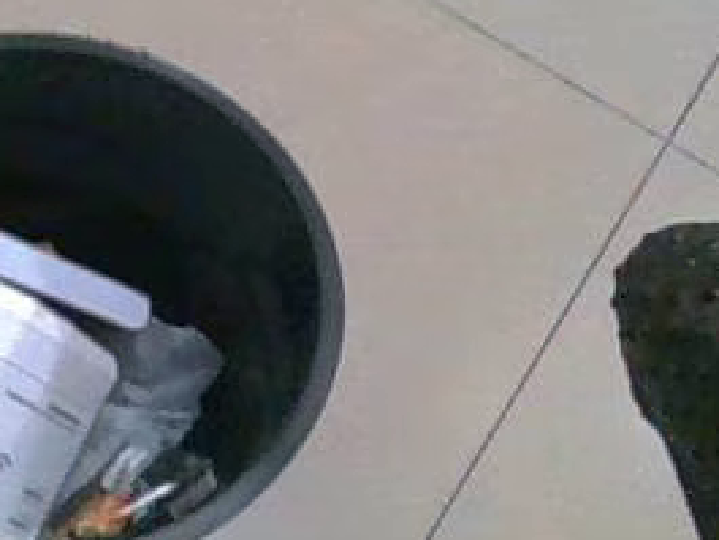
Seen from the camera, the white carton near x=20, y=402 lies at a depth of 0.490 m.
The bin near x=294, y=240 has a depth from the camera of 0.482 m.
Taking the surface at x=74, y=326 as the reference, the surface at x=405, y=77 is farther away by 0.338 m.
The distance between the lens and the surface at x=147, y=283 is 0.572 m.
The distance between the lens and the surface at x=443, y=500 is 0.688 m.
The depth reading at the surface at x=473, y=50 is 0.887 m.
